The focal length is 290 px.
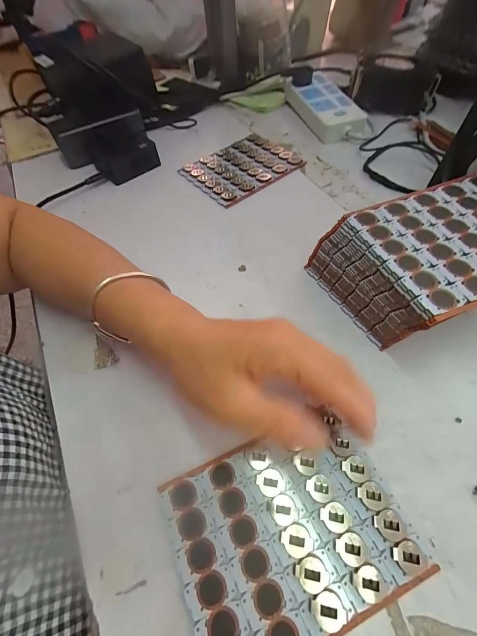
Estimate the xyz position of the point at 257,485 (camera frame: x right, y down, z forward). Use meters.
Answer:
(0.013, 0.120, 0.205)

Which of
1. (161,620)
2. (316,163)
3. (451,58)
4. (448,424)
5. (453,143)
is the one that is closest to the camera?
(161,620)

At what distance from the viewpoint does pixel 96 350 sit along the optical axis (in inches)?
10.46

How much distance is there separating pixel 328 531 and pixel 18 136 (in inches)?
26.33

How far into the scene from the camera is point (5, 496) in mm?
170

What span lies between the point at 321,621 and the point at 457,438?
15.5 centimetres

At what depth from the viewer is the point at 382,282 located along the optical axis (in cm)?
22.6

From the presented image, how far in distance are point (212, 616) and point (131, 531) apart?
0.071 meters

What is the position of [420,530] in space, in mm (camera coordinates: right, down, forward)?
(120, 141, 189)

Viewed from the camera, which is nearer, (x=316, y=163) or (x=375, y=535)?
(x=375, y=535)

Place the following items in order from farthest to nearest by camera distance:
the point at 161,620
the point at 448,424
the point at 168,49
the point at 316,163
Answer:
the point at 168,49
the point at 316,163
the point at 448,424
the point at 161,620

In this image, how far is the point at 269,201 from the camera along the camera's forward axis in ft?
1.282

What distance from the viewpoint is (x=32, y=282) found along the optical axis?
25.2 centimetres

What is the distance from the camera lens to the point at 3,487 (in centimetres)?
16.9

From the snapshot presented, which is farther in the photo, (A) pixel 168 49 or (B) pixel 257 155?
(A) pixel 168 49

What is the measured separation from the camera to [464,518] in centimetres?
19.3

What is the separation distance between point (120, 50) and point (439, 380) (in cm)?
63.2

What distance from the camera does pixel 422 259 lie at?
22.0 centimetres

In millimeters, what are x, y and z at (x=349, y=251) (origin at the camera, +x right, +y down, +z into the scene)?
(96, -58, 249)

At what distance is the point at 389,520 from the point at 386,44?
88.8cm

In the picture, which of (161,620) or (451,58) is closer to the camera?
(161,620)

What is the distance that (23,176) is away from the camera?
1.468 ft

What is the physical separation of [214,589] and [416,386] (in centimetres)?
20.9
